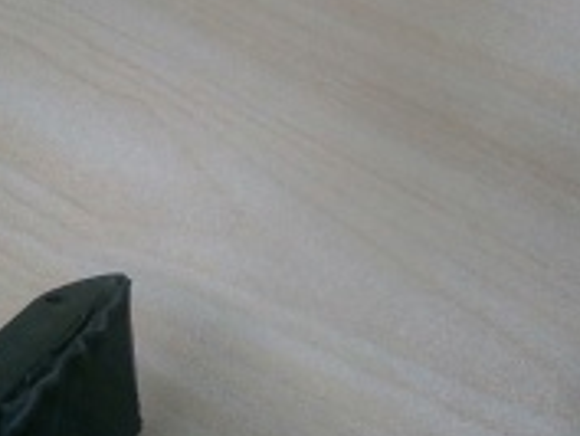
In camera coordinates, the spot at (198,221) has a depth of 12 centimetres.
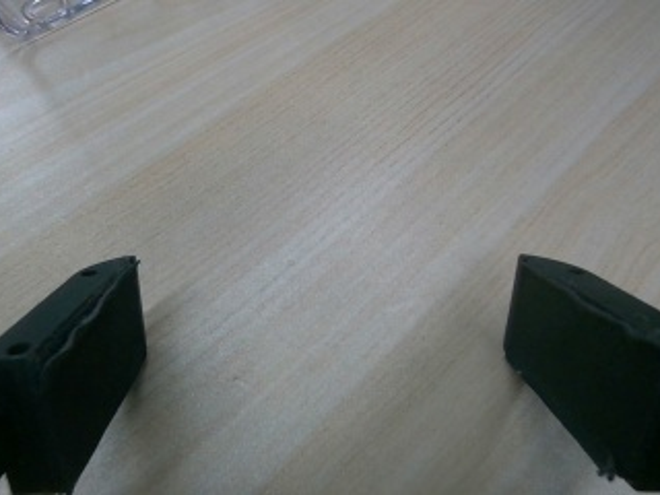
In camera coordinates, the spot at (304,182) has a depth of 13 centimetres.
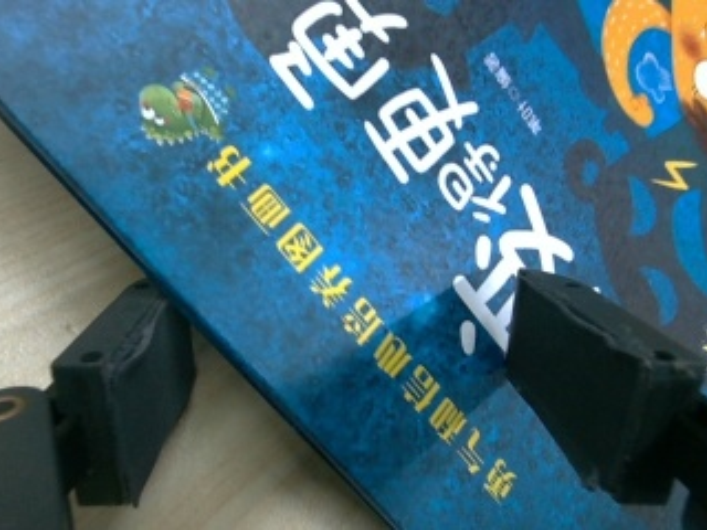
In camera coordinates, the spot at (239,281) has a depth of 8 centimetres.
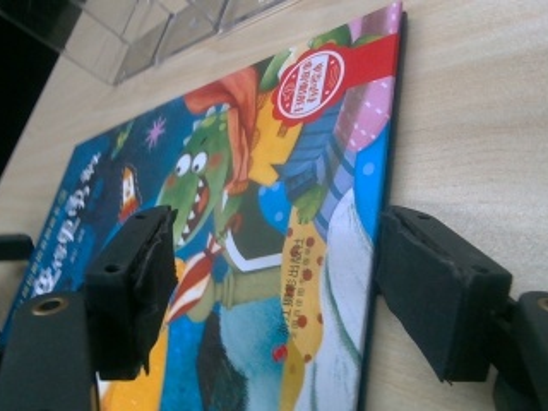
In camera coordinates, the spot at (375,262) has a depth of 9 centimetres.
